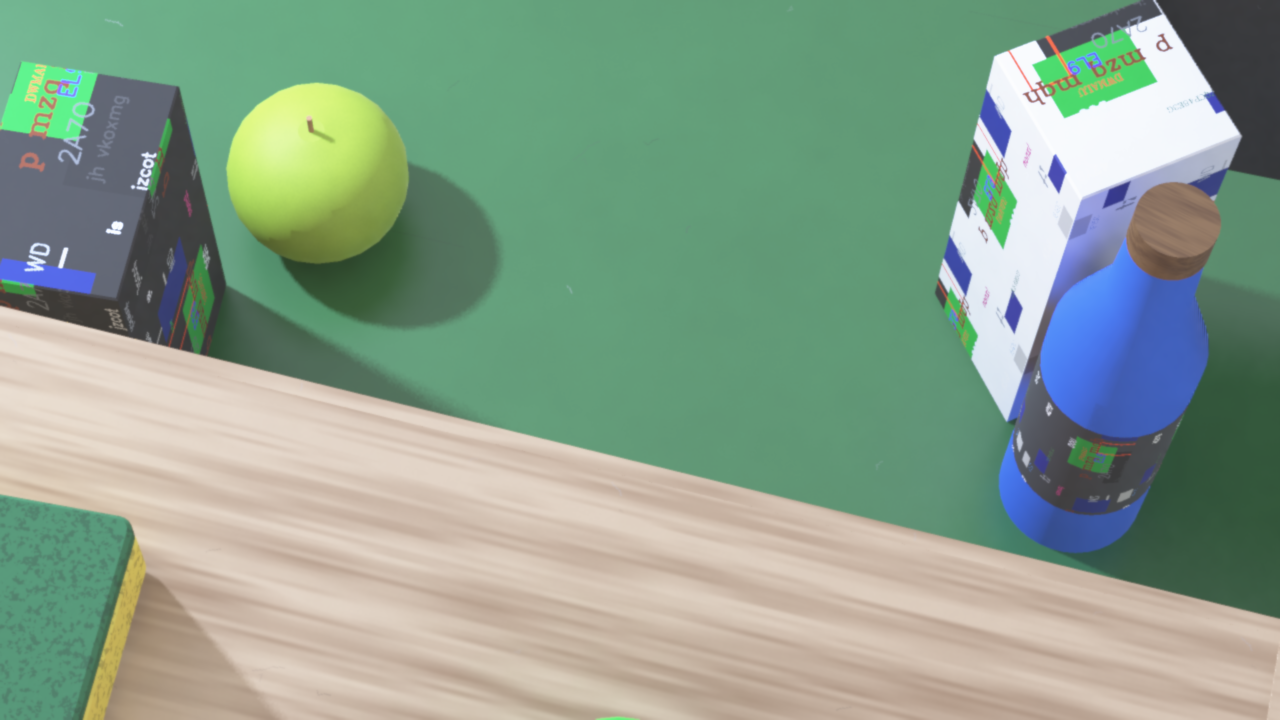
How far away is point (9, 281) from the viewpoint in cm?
101.6

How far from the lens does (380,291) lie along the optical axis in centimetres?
120.0

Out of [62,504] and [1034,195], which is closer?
[62,504]

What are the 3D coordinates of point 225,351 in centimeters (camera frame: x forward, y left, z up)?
(118.6, 17.8, 0.4)

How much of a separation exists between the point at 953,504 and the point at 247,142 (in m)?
0.333

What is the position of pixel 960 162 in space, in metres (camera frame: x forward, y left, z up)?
(1.236, -0.143, 0.088)

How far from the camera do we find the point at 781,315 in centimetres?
120.0

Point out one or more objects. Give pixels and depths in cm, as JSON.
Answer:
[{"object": "box", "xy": [1069, 177], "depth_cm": 101.1}]

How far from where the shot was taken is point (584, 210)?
1.220 meters

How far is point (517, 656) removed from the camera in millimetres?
602

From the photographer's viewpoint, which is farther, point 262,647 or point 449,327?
point 449,327

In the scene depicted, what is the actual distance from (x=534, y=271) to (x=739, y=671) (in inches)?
24.34

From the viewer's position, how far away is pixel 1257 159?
1.135 m

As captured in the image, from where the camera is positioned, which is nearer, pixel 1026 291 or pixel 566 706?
pixel 566 706

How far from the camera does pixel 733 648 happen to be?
0.603 metres

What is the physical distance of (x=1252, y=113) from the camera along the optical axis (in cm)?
110.6

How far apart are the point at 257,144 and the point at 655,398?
199mm

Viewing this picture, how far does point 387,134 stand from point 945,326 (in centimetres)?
25.4
